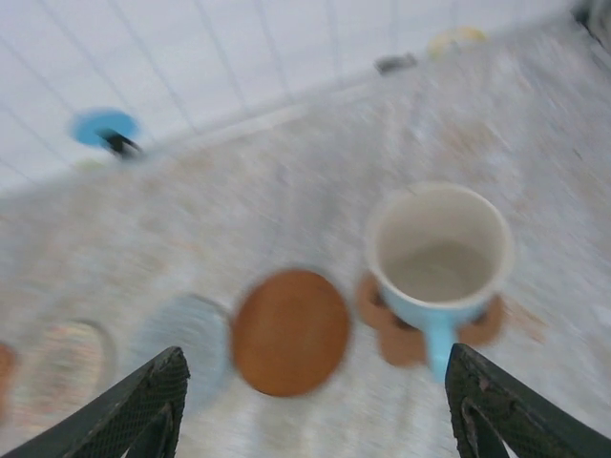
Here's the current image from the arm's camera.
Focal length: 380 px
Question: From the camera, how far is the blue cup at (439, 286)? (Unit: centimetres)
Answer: 31.2 cm.

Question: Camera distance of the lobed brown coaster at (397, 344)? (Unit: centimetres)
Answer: 30.1 cm.

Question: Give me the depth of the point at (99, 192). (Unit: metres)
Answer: 0.482 m.

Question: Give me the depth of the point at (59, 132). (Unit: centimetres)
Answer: 48.7 cm.

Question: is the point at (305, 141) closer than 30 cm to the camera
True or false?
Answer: False.

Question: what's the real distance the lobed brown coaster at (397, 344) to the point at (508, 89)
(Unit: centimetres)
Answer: 30.3 cm.

